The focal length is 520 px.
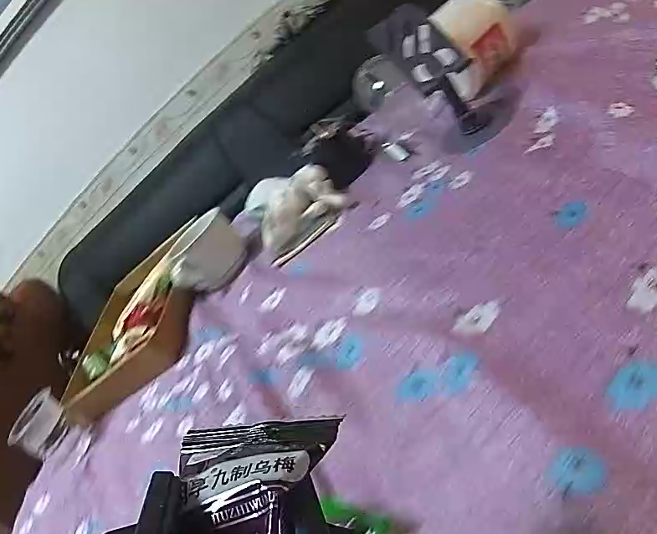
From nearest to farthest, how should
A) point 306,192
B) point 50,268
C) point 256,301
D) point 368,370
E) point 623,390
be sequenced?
point 623,390 < point 368,370 < point 256,301 < point 306,192 < point 50,268

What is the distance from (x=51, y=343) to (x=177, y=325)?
136.9cm

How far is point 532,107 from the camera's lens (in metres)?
0.398

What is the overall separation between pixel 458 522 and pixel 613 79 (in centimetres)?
33.2

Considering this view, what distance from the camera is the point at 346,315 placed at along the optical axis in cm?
35.7

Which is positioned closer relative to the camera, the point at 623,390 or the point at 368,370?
the point at 623,390

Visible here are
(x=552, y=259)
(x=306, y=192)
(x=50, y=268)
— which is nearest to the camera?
(x=552, y=259)

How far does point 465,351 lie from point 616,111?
0.681 ft

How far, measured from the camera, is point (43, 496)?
0.462m

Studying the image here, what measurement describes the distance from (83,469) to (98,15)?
158.5 cm

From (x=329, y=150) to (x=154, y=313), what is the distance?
0.917 ft

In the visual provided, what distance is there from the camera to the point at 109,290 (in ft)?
5.345

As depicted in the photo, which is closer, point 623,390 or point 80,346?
point 623,390

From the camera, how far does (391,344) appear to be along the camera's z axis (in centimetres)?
30.2

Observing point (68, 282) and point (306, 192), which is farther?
point (68, 282)

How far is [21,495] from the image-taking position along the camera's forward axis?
47.34 inches

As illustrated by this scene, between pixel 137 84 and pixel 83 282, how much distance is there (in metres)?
0.724

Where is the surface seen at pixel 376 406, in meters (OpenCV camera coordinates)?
(0.027, 0.073, 0.269)

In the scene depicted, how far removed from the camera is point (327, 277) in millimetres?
414

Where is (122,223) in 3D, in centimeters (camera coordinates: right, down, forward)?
(-67.1, -15.7, 161.0)

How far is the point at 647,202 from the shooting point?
240mm

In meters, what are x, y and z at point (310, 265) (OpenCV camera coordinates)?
(-0.016, -0.001, 0.461)

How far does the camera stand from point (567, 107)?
35.7 centimetres
